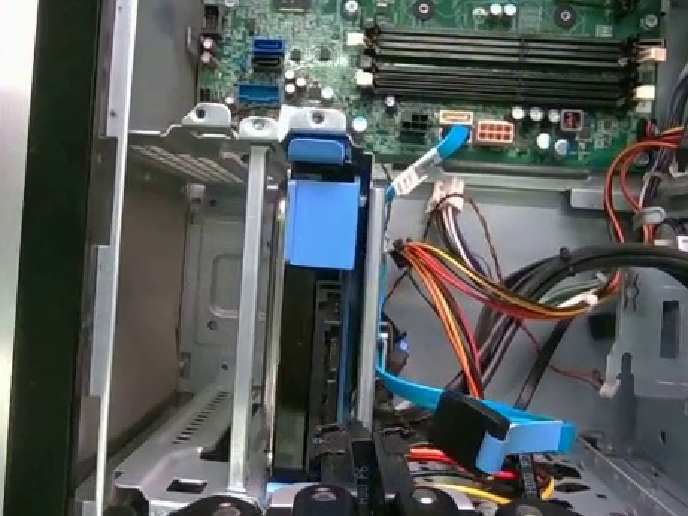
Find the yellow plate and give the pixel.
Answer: I'd need a view that shows the yellow plate, and this one doesn't.
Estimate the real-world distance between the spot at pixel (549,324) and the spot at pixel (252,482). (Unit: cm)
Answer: 20.8 cm
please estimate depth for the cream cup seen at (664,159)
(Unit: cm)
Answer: No cream cup in view, so I can't say.
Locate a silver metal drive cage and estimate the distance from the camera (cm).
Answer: (248,327), 18.4 cm
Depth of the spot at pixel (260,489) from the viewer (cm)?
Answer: 18.6 cm
